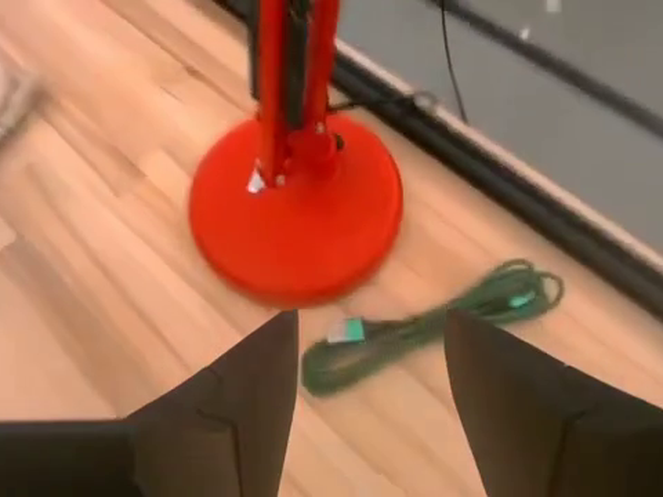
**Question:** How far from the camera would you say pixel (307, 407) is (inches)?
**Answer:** Its depth is about 10.7 inches.

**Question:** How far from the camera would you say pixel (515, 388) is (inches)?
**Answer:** Its depth is about 2.9 inches.

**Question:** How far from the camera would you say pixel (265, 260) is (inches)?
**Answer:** Its depth is about 11.1 inches.

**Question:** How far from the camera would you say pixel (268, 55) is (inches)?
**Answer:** Its depth is about 7.5 inches.

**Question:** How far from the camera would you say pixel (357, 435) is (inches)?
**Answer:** Its depth is about 10.5 inches.

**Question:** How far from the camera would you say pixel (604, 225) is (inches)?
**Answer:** Its depth is about 11.6 inches.

